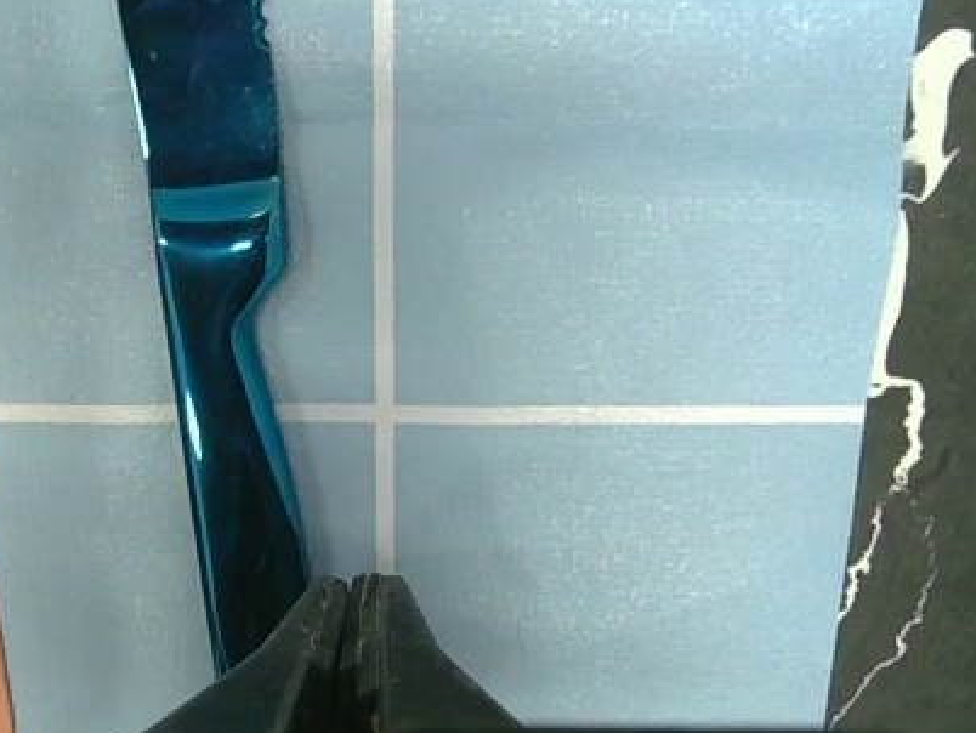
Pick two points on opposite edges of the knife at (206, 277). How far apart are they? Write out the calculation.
Real span ≈ 1.8 cm
Opposite edges: (160, 284), (283, 266)
Span in the image = √((283 - 160)² + (284 - 266)²) = 124 px
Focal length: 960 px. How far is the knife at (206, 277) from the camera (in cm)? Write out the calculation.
Depth = focal length · real span / span in the image = 960 · 1.8 / 124 = 13.9 cm
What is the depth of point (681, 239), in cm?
14.0
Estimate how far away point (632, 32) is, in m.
0.132
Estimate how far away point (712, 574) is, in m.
0.156
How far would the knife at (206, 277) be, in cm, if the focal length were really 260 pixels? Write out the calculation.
Depth = focal length · real span / span in the image = 260 · 1.8 / 124 = 3.8 cm
